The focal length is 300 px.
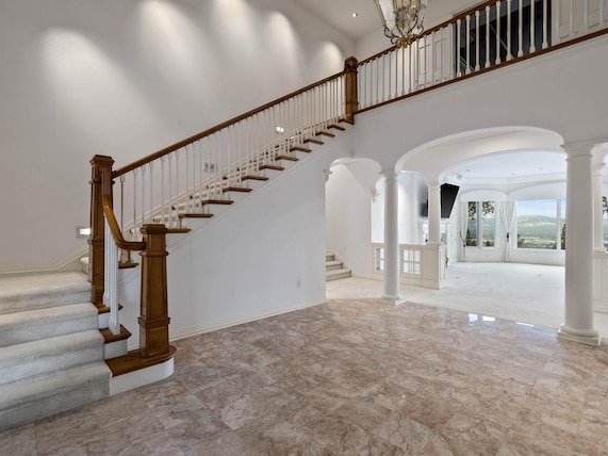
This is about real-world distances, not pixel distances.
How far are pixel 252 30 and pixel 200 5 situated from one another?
1.12m

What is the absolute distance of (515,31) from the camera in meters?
6.81

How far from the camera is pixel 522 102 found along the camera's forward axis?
12.5 ft

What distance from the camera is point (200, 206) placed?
395 centimetres

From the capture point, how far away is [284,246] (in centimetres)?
478

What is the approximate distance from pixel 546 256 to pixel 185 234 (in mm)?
12608

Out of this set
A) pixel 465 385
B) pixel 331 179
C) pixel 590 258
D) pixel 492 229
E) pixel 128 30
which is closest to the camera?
pixel 465 385

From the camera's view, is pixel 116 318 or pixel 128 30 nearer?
pixel 116 318

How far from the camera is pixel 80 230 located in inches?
161

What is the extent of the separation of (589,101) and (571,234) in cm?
150

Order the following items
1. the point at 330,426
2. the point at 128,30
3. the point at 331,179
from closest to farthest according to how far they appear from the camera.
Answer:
the point at 330,426 < the point at 128,30 < the point at 331,179

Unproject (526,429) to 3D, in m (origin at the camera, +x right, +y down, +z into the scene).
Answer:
(1.48, 1.34, 2.02)

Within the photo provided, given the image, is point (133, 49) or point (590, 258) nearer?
point (590, 258)

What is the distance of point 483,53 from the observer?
290 inches

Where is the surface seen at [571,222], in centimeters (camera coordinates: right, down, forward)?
(316, -7, 359)

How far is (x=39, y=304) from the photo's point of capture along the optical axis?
2.76 m

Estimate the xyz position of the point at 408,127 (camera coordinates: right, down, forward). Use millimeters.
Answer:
(1693, -1634, 4943)

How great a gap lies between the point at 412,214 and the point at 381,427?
315 inches

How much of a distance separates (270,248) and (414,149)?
2.81m

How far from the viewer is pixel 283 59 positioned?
264 inches

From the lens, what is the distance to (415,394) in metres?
2.44

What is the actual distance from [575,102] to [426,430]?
3840 millimetres

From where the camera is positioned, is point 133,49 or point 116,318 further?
point 133,49
